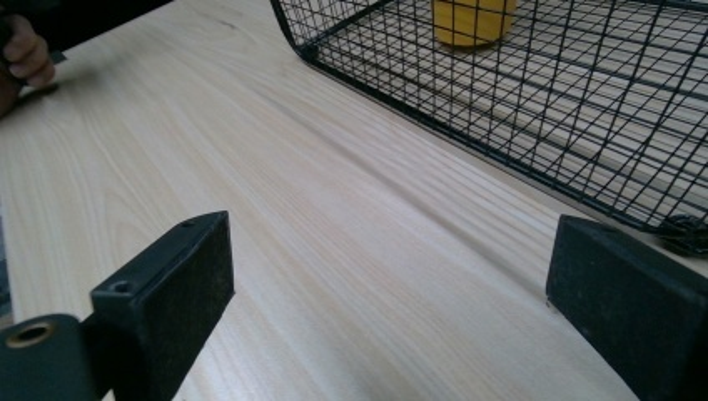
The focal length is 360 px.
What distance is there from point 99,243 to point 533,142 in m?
0.27

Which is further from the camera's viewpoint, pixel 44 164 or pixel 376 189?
pixel 44 164

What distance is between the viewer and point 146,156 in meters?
0.28

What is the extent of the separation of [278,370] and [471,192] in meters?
0.13

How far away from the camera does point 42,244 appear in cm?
23.9

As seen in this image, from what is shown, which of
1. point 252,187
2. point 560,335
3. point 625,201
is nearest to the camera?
point 560,335

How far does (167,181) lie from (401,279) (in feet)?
0.60

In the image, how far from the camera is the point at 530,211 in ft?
0.60

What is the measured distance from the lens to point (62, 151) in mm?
312

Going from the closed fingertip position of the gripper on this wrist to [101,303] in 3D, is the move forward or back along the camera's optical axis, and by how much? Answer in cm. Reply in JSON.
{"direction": "back", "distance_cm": 5.8}

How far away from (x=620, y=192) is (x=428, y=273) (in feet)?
0.33

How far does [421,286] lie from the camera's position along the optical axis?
0.551 feet

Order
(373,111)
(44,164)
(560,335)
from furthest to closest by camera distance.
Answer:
(44,164) > (373,111) > (560,335)

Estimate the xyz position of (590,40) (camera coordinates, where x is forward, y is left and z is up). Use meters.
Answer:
(0.256, -0.168, 0.113)

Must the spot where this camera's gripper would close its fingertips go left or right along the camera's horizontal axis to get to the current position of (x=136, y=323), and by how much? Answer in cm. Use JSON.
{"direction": "left", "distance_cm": 4.2}

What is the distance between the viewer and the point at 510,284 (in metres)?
0.16

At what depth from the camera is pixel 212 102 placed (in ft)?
1.03

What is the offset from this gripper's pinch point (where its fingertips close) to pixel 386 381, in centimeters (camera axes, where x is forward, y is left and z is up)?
(3.2, -0.4, -6.6)

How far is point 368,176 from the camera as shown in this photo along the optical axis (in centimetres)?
22.0

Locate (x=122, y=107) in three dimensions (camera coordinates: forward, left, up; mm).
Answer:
(344, 220, 88)

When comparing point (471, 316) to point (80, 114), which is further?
point (80, 114)

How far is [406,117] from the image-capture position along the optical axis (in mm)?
248

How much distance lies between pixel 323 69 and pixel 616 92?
208 millimetres

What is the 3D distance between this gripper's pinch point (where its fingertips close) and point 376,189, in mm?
100

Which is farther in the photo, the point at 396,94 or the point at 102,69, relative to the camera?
the point at 102,69

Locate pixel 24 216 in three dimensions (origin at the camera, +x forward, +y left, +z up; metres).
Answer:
(0.264, 0.241, -0.012)

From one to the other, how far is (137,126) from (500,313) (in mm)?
319
